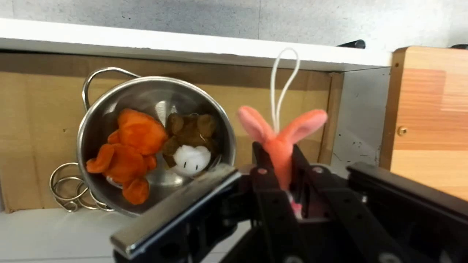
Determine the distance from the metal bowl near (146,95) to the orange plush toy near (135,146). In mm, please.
47 mm
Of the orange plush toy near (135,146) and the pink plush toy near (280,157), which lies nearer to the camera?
the pink plush toy
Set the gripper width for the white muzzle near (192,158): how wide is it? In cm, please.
3.0 cm
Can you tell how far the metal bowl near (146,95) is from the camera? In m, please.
0.237 m
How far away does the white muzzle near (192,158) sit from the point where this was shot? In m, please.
0.231 m
